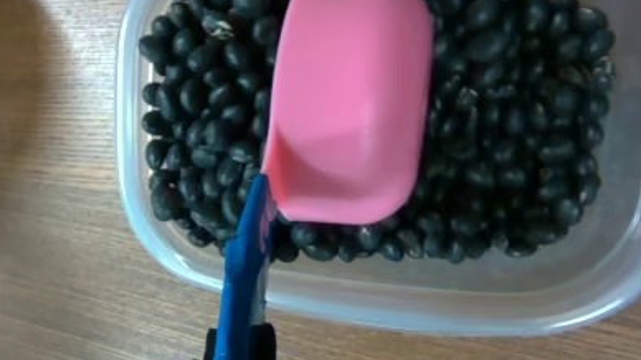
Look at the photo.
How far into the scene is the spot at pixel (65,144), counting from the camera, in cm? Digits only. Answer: 26.9
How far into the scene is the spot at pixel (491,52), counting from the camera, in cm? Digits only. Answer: 17.4
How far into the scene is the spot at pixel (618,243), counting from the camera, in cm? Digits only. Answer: 14.4
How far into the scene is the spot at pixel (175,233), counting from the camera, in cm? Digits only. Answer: 17.3
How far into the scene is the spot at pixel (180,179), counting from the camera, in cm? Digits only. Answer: 17.2
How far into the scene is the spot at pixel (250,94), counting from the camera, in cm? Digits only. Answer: 16.4
